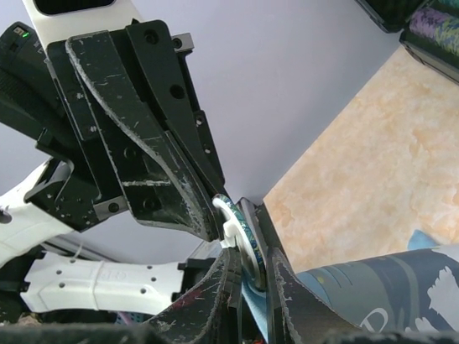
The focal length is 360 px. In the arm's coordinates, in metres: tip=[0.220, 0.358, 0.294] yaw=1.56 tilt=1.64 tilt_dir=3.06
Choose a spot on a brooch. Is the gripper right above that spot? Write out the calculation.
Brooch: pixel (245, 238)
Going straight down, the gripper lands at: (254, 253)
Offset right in the picture: about 0.006 m (measured in the arm's xy plane; from this camera angle, the point appears left of the landing spot)
Offset up in the picture: about -0.002 m
Picture right, in the arm's axes = (cos(yaw), sin(yaw)) = (cos(1.56), sin(1.56)) = (0.011, 1.000)
Picture up, in the arm's axes = (-sin(yaw), cos(yaw)) = (-1.000, 0.011)
Move = offset right * picture right + offset up * picture up = 0.006 * (0.011, 1.000) + (-0.002) * (-1.000, 0.011) = (0.002, 0.006) m
Goal = tip + move = (0.220, 0.358) + (0.002, 0.006) = (0.222, 0.364) m
Distance to move = sqrt(0.002^2 + 0.006^2) = 0.006 m
Lined up (within 0.02 m)? 0.006 < 0.02, so yes
